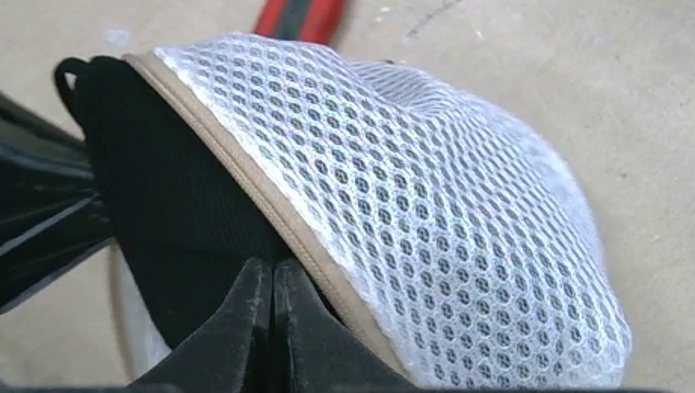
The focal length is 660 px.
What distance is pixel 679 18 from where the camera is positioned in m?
0.268

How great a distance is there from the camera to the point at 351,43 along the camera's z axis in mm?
296

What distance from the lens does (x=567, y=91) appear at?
0.275 metres

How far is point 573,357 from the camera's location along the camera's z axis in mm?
163

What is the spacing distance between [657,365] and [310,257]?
183 millimetres

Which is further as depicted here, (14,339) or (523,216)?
(14,339)

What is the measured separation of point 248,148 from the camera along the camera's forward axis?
140 mm

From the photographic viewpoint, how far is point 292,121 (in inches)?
5.79

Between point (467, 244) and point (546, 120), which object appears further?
point (546, 120)

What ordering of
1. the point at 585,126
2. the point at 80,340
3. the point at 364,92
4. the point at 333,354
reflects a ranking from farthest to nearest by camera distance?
the point at 80,340 > the point at 585,126 > the point at 364,92 > the point at 333,354

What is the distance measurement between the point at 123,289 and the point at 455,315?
0.702 ft

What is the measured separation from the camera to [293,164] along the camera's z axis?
0.462ft

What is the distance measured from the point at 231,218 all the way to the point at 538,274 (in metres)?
0.074

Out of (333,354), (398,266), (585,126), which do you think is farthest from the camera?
(585,126)

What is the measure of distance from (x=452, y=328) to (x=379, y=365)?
6.3cm

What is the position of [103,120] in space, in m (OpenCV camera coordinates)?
(-0.064, -0.020, 0.166)

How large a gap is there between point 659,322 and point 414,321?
158mm

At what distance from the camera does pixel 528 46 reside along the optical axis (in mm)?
280

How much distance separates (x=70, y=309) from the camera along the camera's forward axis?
0.319m

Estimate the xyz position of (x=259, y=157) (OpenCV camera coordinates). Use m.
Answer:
(-0.019, -0.008, 0.139)

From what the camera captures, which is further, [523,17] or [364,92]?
[523,17]

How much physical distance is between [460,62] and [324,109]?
0.486ft

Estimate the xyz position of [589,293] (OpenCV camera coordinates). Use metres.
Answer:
(0.060, 0.024, 0.169)
